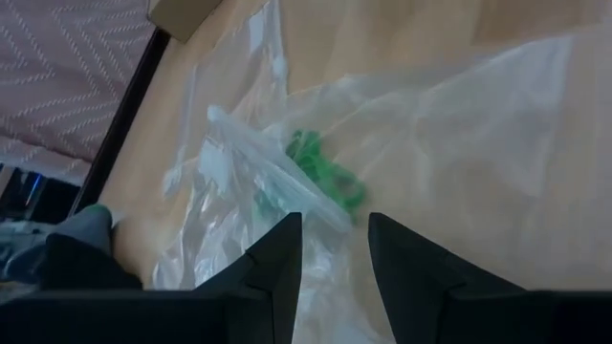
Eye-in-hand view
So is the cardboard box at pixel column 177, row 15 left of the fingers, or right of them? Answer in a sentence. Compared with the jaws, the cardboard box at pixel column 177, row 15 is off to the left.
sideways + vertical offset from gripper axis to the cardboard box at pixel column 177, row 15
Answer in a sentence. To line the gripper up with the cardboard box at pixel column 177, row 15 in its own frame, it should move 0.17 m to the left and 0.11 m up.
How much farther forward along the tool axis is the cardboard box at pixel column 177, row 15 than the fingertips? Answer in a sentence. The cardboard box at pixel column 177, row 15 lies ahead of the gripper tips, along the gripper axis, by 0.31 m.
